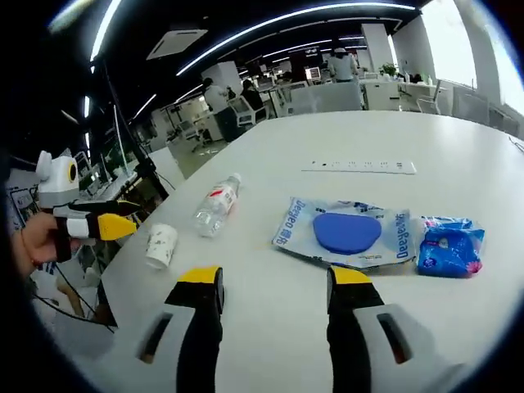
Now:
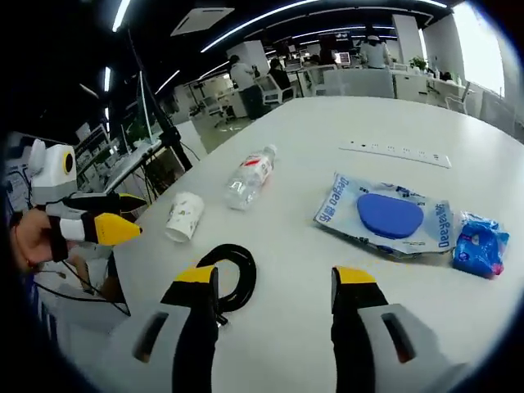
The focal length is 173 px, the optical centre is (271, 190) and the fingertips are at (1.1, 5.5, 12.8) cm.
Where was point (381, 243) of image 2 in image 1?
[334, 260]
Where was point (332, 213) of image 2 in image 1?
[289, 235]
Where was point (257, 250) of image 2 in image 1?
[225, 273]
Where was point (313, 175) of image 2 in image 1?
[273, 200]
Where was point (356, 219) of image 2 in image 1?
[312, 239]
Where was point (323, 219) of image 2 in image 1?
[280, 241]
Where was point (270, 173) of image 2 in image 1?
[235, 201]
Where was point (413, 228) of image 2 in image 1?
[371, 241]
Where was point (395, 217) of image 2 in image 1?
[352, 233]
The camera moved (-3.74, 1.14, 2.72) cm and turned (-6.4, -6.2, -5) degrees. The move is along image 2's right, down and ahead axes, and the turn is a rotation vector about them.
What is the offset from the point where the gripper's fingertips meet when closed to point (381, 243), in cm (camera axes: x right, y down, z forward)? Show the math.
Same point in image 1: (334, 260)
Lens distortion: too large to triangulate
Depth by eye ≈ 17.6 cm
Right of the camera ≈ 13.6 cm
Down from the camera ≈ 6.5 cm
From the fingertips = (right, down, depth) - fingertips = (13.6, 6.5, 17.6) - (1.1, 5.5, 12.8) = (12.5, 1.0, 4.8) cm
Between the fingers? no
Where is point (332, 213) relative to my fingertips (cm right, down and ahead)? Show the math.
Same point in image 1: (289, 235)
Lens distortion: too large to triangulate
Depth by eye ≈ 24.3 cm
Right of the camera ≈ 9.1 cm
Down from the camera ≈ 3.3 cm
From the fingertips = (right, down, depth) - fingertips = (9.1, 3.3, 24.3) - (1.1, 5.5, 12.8) = (8.0, -2.2, 11.5) cm
Between the fingers? no
